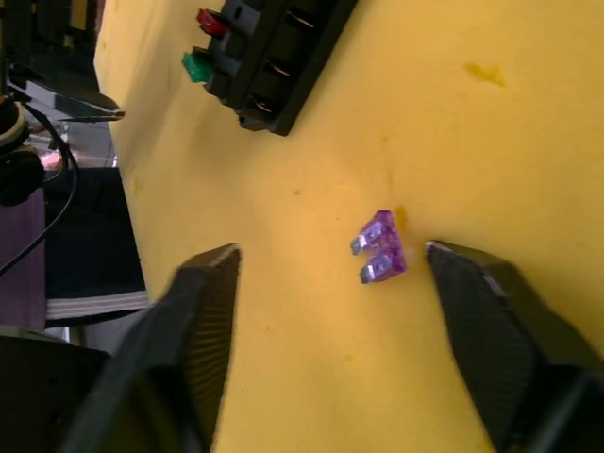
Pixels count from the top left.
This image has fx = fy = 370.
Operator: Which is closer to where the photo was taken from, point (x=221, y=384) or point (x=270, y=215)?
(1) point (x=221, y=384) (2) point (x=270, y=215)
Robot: 1
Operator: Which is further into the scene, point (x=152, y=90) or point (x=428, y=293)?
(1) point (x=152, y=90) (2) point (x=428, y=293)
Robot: 1
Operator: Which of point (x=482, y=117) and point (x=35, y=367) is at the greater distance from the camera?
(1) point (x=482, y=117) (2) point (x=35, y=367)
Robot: 2
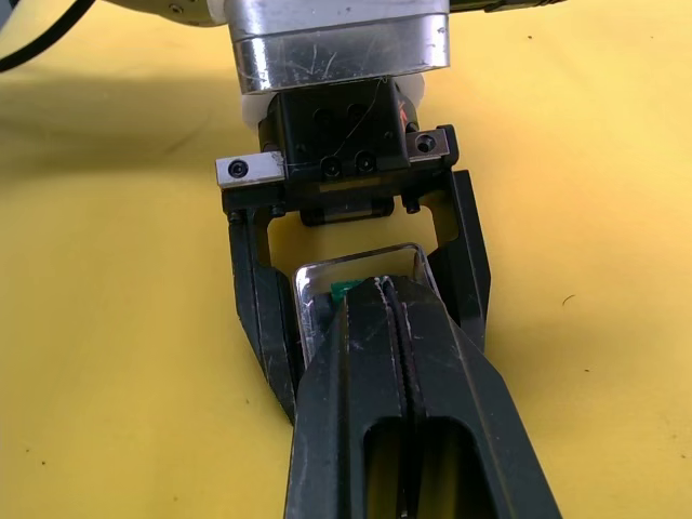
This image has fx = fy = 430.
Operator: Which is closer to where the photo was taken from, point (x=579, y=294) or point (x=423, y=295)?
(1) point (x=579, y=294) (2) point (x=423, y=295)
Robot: 2
